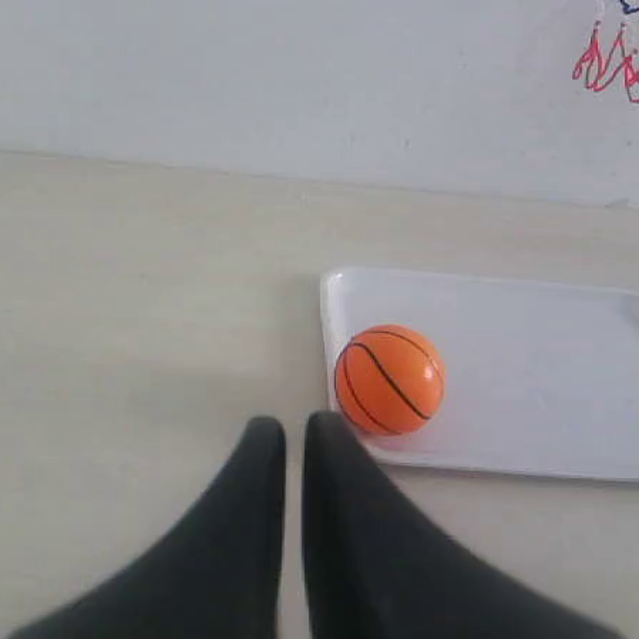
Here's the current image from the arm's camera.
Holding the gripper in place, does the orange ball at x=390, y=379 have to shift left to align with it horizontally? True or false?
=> True
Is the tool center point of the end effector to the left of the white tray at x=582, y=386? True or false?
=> True
